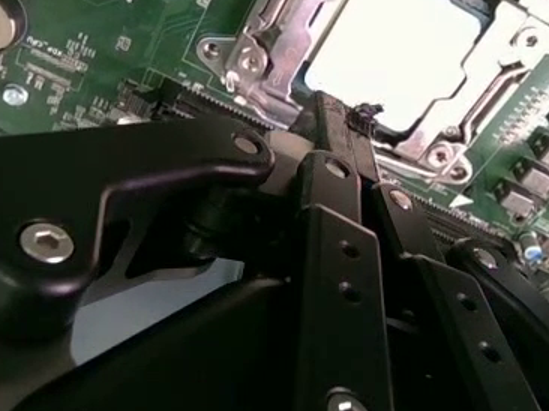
How far away does the cpu cover at (276,11) sit from the point where this was shot?
Answer:
17.0 cm
How far away does point (233,173) sit from the point where this was shot?
Answer:
10.3 cm
How far away does point (332,161) sit from the point where this was shot?
Answer:
12.2 cm
How far away does point (42,291) sit from the point where this was shot?
Answer:
6.7 cm
How far away does point (465,125) sit from the point where this was shot?
Answer:
18.9 cm
